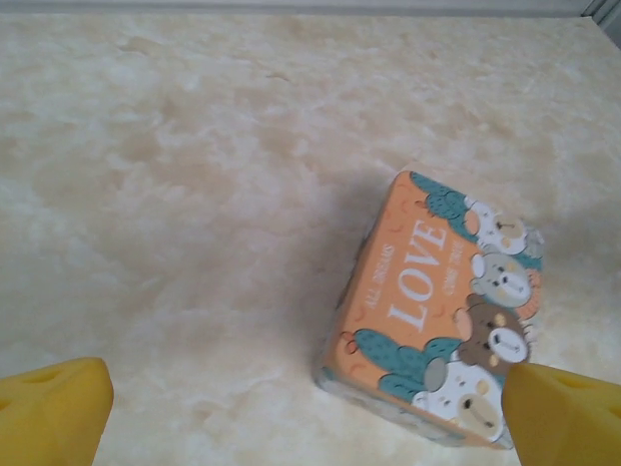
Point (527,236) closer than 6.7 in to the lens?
no
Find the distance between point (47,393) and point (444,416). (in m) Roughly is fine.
0.22 m
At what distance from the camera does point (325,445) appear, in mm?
276 mm
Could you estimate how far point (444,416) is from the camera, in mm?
231 mm
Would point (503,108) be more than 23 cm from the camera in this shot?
yes
